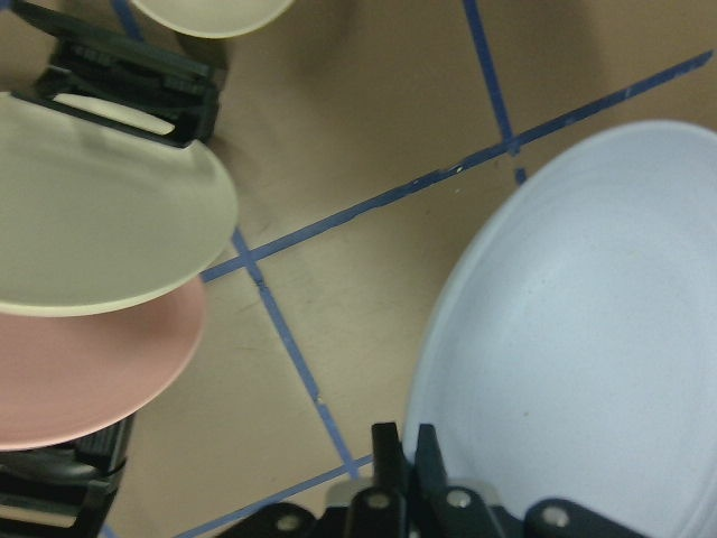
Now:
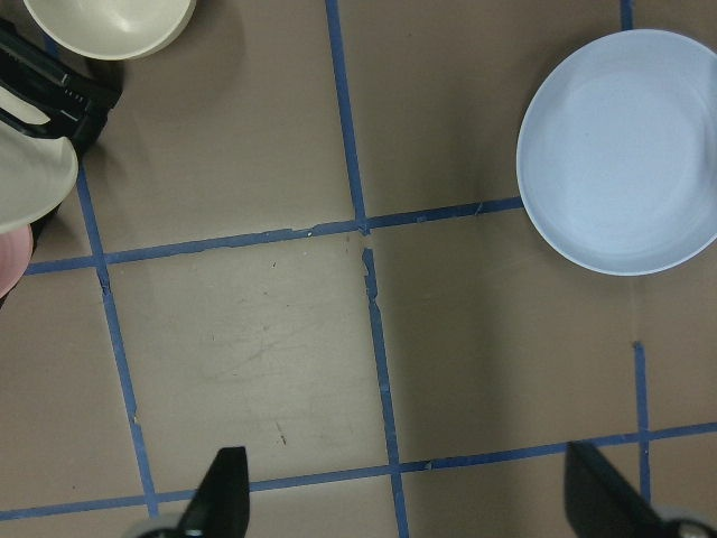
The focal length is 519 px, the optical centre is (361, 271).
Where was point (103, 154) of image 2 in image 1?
[224, 143]
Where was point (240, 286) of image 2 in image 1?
[397, 243]
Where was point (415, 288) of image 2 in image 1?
hidden
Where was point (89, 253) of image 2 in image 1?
[234, 255]
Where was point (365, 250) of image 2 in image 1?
[517, 171]
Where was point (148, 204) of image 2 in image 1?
[284, 185]
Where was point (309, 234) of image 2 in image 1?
[459, 170]
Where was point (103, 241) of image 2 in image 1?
[247, 238]
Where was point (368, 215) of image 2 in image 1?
[515, 133]
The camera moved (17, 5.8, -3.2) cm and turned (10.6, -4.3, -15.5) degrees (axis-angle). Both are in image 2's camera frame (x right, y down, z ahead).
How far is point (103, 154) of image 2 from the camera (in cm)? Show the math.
Same point in image 1: (224, 143)
Lens distortion: small
Without the rotation = (224, 143) rotated by (-10.6, 4.3, 15.5) degrees = (293, 216)
Disparity in x = 293 - 103 = 190 px
Pixels from centre = 293 - 361 = -68 px
Depth = (focal length · move right - pixels from centre · move ahead) / disparity = (519 · 17 - (-68) · (-3.2)) / 190 = (8823 - 217.6) / 190 = 8605.4 / 190 = 45.3 cm
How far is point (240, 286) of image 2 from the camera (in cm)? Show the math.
Same point in image 1: (397, 243)
Lens distortion: small
Without the rotation = (397, 243) rotated by (-10.6, 4.3, 15.5) degrees = (430, 355)
Disparity in x = 430 - 240 = 190 px
Pixels from centre = 430 - 361 = 69 px
Depth = (focal length · move right - pixels from centre · move ahead) / disparity = (519 · 17 - 69 · (-3.2)) / 190 = (8823 - (-220.8)) / 190 = 9043.8 / 190 = 47.6 cm
